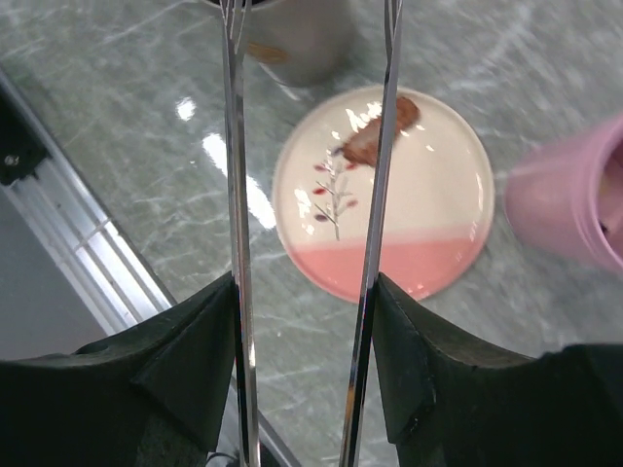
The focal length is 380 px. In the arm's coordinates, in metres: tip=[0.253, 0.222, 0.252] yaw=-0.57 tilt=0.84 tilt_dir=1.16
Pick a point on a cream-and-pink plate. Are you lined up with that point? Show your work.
Cream-and-pink plate: at (440, 195)
Spot straight below the gripper: (358, 238)
Offset right in the picture ≈ 0.077 m
Offset up in the picture ≈ 0.042 m
Picture right, in the arm's axes = (cos(yaw), sin(yaw)) = (cos(-0.57), sin(-0.57)) = (0.842, -0.540)
Picture up, in the arm's axes = (-sin(yaw), cos(yaw)) = (0.540, 0.842)
Move = offset right · picture right + offset up · picture up = 0.077 · (0.842, -0.540) + 0.042 · (0.540, 0.842) = (0.088, -0.006) m
Goal = tip + move = (0.253, 0.222) + (0.088, -0.006) = (0.341, 0.216) m
Length of the move = √(0.088² + (-0.006)²) = 0.088 m
Lined up (within 0.02 m)? 0.088 ≥ 0.02, so no
